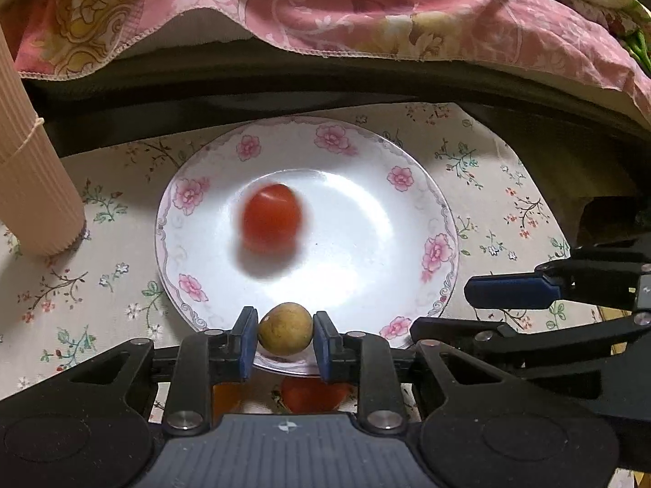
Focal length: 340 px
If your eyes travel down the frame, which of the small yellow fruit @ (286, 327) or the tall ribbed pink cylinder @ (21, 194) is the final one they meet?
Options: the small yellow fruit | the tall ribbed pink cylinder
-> the small yellow fruit
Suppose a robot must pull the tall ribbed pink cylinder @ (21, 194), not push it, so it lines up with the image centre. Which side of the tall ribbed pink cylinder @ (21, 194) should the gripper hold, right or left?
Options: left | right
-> right
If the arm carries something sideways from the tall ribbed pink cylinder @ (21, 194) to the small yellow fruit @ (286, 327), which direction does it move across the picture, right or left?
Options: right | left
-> right
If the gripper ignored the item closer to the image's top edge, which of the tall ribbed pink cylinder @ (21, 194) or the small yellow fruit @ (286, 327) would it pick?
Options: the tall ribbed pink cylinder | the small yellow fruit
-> the small yellow fruit
